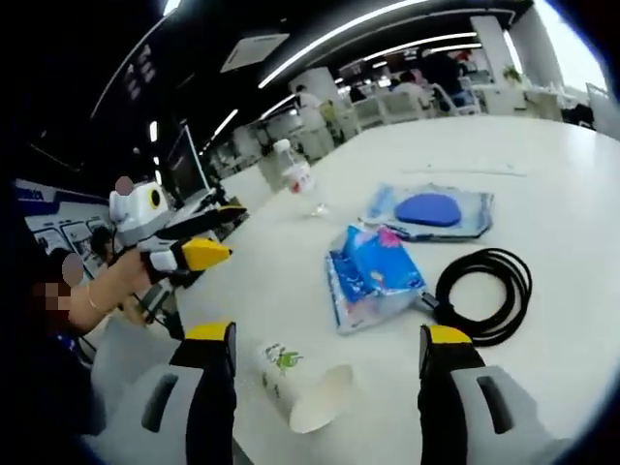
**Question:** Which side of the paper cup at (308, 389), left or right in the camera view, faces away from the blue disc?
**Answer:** left

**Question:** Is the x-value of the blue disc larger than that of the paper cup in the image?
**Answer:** yes

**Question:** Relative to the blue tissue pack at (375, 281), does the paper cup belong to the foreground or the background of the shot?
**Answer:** the foreground

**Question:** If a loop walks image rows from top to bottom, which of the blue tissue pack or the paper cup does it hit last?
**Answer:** the paper cup

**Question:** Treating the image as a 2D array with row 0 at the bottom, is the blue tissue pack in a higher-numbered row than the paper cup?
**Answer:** yes

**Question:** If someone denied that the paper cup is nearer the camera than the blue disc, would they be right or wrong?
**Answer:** wrong

